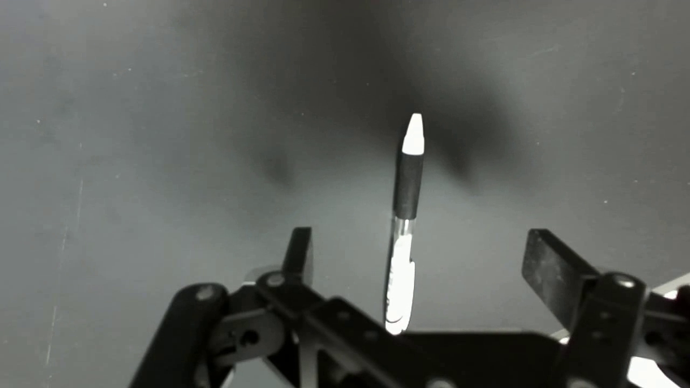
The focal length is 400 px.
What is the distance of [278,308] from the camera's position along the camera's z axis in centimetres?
10.3

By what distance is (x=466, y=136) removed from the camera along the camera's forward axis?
0.202 metres

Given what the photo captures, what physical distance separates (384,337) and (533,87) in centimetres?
16.2

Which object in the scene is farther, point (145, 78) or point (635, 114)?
point (635, 114)

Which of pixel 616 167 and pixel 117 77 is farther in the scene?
pixel 616 167

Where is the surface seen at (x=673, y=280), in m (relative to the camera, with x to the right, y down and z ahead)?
(0.202, 0.052, 0.245)

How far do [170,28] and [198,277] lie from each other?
131 mm

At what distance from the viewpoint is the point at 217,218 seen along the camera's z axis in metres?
0.211

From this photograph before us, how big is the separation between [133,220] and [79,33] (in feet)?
0.300

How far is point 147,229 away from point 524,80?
0.680 feet

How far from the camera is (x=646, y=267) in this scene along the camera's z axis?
0.790 feet

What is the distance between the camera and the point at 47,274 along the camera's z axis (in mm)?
218

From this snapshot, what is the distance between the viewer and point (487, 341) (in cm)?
9.3

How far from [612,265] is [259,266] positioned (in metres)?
0.211

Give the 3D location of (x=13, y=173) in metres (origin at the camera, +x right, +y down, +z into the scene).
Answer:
(-0.165, -0.011, 0.196)

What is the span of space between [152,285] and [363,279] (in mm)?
120

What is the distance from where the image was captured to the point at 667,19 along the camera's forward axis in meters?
0.189

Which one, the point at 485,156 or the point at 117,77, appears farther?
the point at 485,156

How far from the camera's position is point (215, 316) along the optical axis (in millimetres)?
100

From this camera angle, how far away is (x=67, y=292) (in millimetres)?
223

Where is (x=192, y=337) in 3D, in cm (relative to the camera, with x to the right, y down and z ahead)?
(-3.5, 3.2, 9.0)
